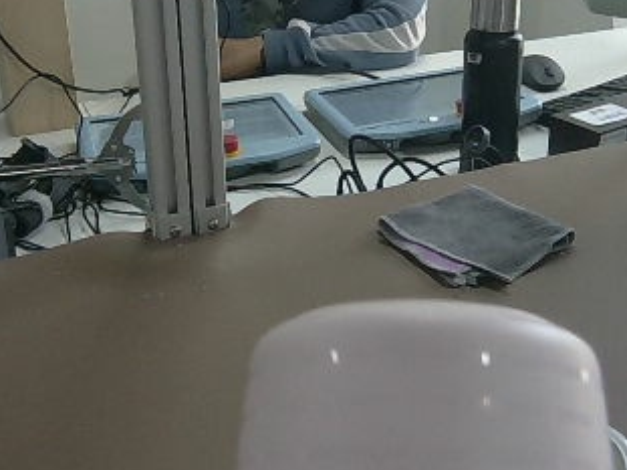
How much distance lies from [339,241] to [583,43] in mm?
1068

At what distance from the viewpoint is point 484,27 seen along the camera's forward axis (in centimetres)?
108.2

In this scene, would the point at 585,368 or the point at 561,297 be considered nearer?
the point at 585,368

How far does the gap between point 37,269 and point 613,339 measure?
45.0 centimetres

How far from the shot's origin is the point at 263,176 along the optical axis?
3.840ft

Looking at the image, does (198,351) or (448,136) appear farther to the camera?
(448,136)

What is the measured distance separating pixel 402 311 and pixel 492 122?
0.992m

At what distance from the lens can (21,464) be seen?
56.6 centimetres

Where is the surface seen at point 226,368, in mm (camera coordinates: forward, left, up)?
(643, 58, -89)

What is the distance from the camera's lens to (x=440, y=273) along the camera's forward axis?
74.0 cm

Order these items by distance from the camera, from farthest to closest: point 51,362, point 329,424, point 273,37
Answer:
point 273,37
point 51,362
point 329,424

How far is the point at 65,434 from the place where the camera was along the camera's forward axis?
1.932 feet

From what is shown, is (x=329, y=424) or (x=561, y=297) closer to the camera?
(x=329, y=424)

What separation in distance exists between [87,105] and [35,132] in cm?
9.4

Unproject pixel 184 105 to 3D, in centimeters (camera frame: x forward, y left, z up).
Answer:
(75.7, 10.4, 10.4)

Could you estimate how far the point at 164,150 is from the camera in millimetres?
767

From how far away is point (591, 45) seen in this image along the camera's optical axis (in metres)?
1.674

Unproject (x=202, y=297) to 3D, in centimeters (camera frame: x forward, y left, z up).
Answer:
(72.6, 8.4, -4.7)

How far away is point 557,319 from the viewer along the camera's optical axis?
0.685 metres

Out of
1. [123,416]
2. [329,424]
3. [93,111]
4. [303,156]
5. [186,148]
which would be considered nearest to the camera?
[329,424]

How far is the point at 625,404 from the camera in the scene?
1.963 feet

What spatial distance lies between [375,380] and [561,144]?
1.089 metres

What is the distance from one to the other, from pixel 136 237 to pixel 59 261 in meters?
0.066
